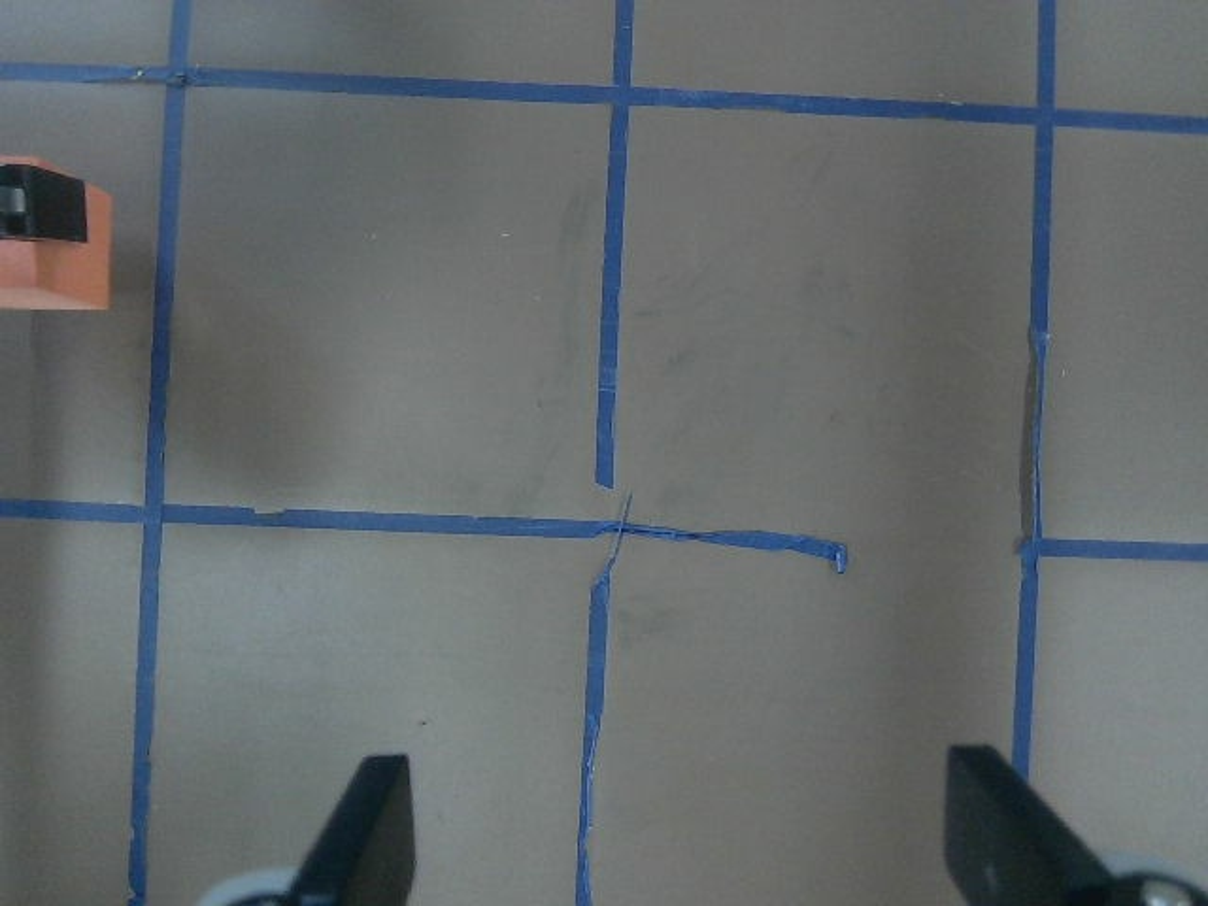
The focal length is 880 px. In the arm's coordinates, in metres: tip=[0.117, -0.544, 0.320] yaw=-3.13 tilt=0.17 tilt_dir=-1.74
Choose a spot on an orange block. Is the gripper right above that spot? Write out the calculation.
Orange block: at (44, 272)
Spot straight below the gripper: (618, 600)
Error right in the image ≈ -0.267 m
Error up in the image ≈ 0.164 m
Image right, in the arm's axes = (cos(yaw), sin(yaw)) = (cos(-3.13), sin(-3.13)) = (-1.000, -0.012)
Image up, in the arm's axes = (-sin(yaw), cos(yaw)) = (0.012, -1.000)
Move = error right * image right + error up * image up = -0.267 * (-1.000, -0.012) + 0.164 * (0.012, -1.000) = (0.269, -0.161) m
Goal = tip + move = (0.117, -0.544) + (0.269, -0.161) = (0.386, -0.705) m
Distance to move = sqrt(0.269^2 + (-0.161)^2) = 0.313 m
Lined up (within 0.02 m)? 0.313 >= 0.02, so no
